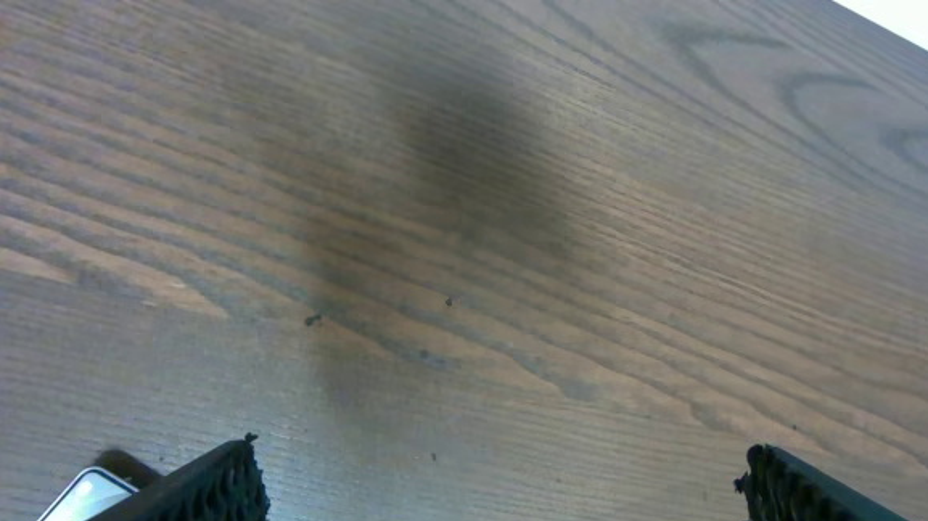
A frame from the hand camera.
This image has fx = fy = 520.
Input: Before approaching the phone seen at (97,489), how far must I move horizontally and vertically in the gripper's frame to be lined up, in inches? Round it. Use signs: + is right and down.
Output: -6, 3
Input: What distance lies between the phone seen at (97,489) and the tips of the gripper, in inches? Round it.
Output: 8
